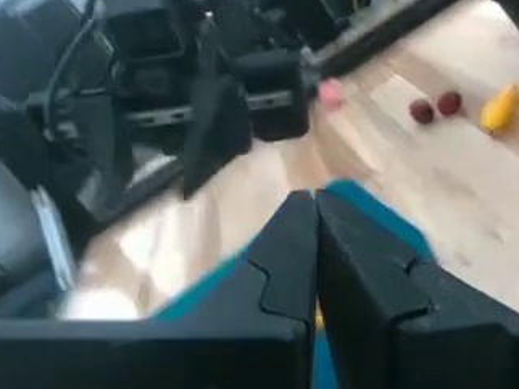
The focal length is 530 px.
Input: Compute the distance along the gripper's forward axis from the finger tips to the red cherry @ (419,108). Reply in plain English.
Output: The remaining forward travel before the fingers are even with the red cherry @ (419,108) is 14.9 in.
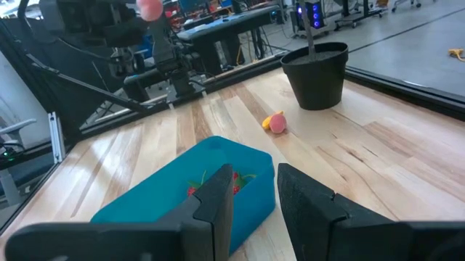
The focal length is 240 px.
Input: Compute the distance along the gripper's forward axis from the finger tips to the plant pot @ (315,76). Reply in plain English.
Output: The remaining forward travel before the fingers are even with the plant pot @ (315,76) is 12.6 in.
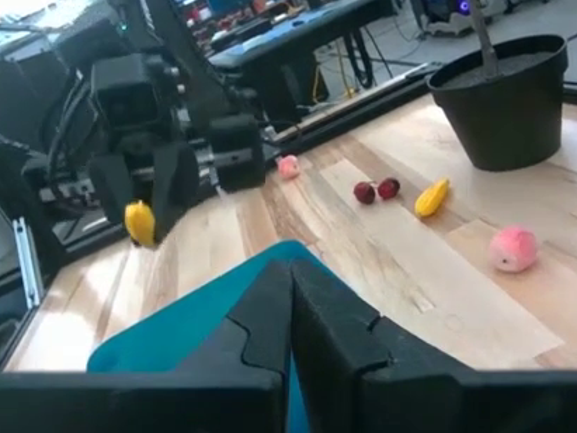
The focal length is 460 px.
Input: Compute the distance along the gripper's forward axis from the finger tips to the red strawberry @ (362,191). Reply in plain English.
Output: The remaining forward travel before the fingers are even with the red strawberry @ (362,191) is 14.9 in.
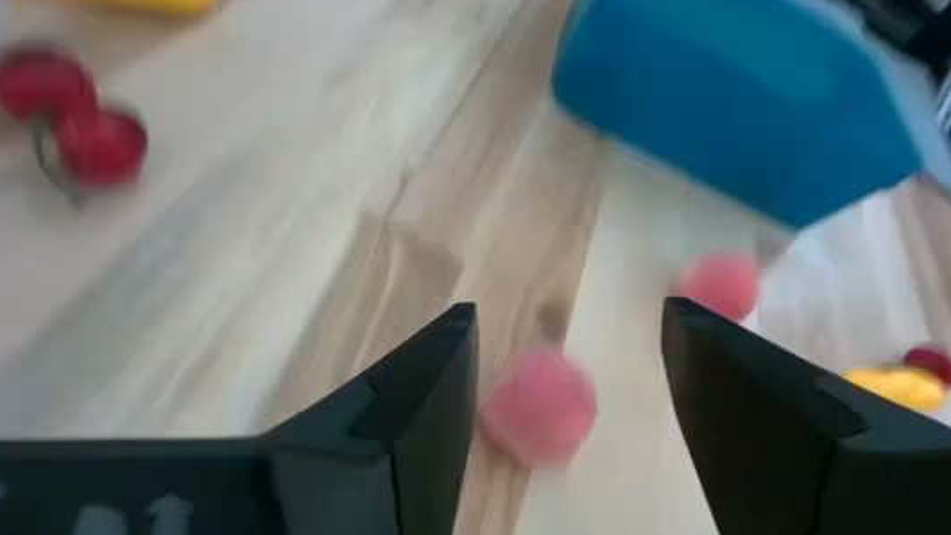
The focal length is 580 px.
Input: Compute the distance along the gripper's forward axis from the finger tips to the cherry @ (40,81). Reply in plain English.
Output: The remaining forward travel before the fingers are even with the cherry @ (40,81) is 2.8 in.
